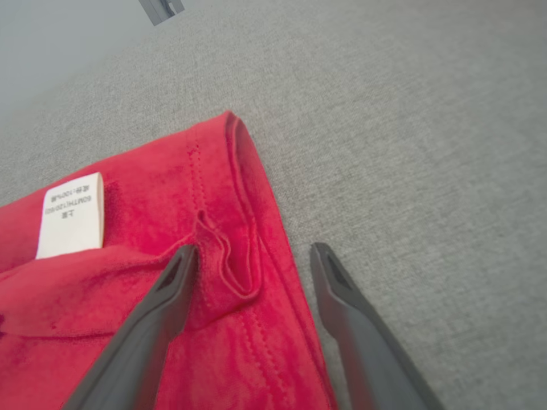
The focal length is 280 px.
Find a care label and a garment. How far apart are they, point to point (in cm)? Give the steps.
Care label: at (71, 225), depth ≈ 10.9 cm
Garment: at (3, 320), depth ≈ 10.3 cm
Gap in the image plane ≈ 4.3 cm
Depth gap = 10.9 − 10.3 = 0.6 cm
Total distance = √(gap in the image plane² + depth gap²) = √(4.3² + 0.6²) = 4.3 cm
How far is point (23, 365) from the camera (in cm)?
10.1
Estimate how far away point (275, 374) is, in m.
0.078
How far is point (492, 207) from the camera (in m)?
0.081
